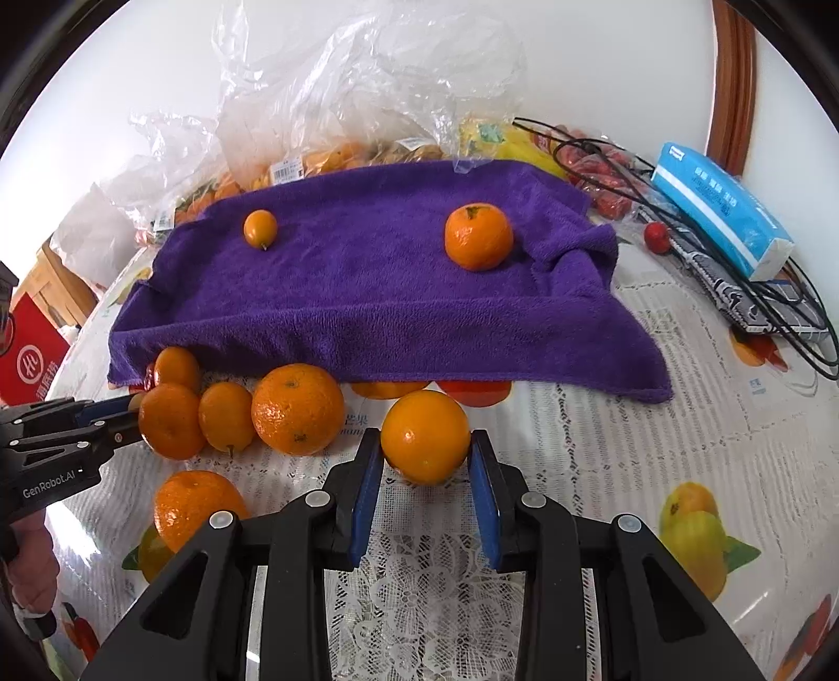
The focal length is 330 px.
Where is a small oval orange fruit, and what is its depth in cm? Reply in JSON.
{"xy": [426, 434], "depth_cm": 10.2}
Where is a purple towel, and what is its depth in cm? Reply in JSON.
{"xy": [356, 292], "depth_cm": 20.0}
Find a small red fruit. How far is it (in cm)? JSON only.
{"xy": [656, 235], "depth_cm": 20.8}
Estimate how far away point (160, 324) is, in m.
0.200
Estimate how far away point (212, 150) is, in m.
0.224
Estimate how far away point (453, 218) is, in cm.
18.7
